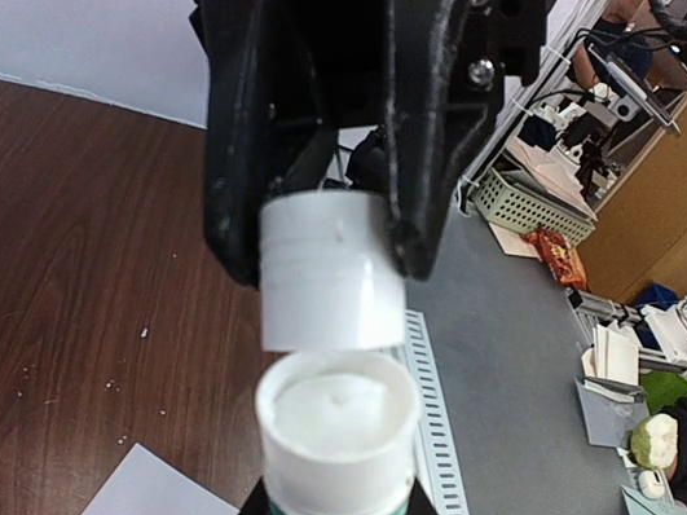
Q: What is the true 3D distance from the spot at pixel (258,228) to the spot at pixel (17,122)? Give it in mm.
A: 585 millimetres.
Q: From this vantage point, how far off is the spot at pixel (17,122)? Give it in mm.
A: 443 millimetres.
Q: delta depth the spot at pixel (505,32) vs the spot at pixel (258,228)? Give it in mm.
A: 39 millimetres.
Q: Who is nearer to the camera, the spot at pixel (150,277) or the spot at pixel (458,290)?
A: The spot at pixel (150,277).
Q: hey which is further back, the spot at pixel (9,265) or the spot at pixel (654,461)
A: The spot at pixel (654,461).
